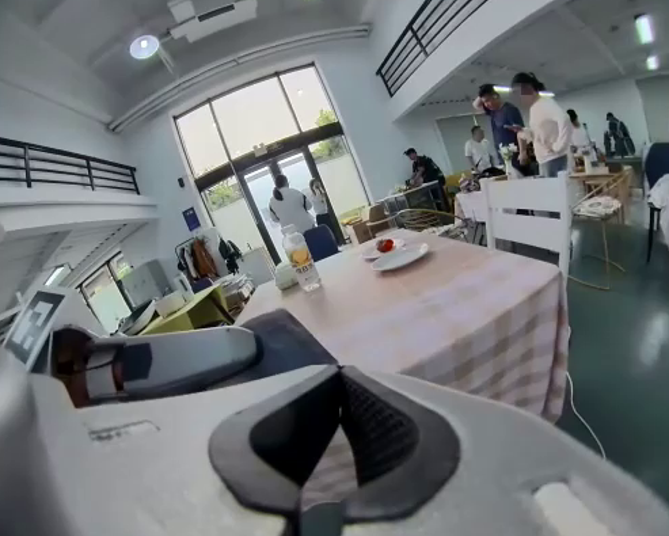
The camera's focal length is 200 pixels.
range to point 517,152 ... 1.216m
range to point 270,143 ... 3.844m
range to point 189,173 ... 3.566m
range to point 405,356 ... 0.241m
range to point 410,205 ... 3.199m
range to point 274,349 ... 0.119m
